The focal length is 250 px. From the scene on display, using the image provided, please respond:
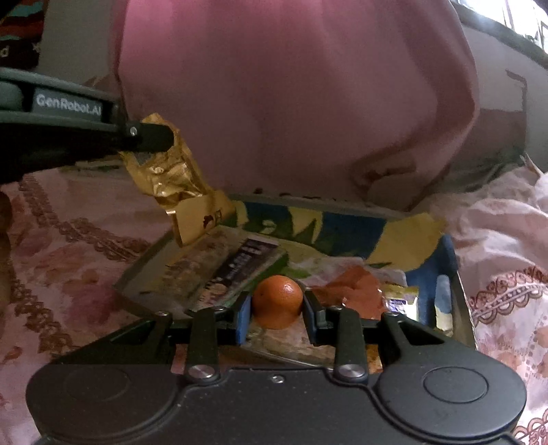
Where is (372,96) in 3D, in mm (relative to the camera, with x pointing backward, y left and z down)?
(-417, -185, -269)

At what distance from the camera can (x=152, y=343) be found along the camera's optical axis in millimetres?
66

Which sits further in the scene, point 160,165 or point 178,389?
point 160,165

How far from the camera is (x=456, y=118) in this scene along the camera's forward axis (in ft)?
1.09

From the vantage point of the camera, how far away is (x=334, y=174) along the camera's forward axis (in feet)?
1.82

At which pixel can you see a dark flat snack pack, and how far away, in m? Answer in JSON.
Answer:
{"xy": [240, 270], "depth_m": 0.284}

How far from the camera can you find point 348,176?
1.817 ft

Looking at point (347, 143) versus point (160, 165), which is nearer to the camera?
point (160, 165)

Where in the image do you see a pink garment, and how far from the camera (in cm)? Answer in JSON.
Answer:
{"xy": [291, 103], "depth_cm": 48.1}

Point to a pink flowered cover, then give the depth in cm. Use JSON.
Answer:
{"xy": [69, 260], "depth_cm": 29.0}

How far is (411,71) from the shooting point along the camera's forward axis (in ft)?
1.20

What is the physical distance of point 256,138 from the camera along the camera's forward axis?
561 mm

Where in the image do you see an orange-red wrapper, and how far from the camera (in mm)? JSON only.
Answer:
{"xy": [356, 291], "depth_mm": 196}

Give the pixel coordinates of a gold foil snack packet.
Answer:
[171,171]

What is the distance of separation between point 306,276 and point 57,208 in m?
0.54

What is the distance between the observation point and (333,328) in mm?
97

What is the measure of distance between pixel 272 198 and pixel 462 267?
30.0cm

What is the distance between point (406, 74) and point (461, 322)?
441 mm

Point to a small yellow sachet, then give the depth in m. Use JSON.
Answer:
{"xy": [401, 301], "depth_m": 0.215}

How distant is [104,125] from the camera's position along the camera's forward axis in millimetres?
75

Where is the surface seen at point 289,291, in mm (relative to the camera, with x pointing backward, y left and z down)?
(-132, -7, 29)

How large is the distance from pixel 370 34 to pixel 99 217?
622 millimetres
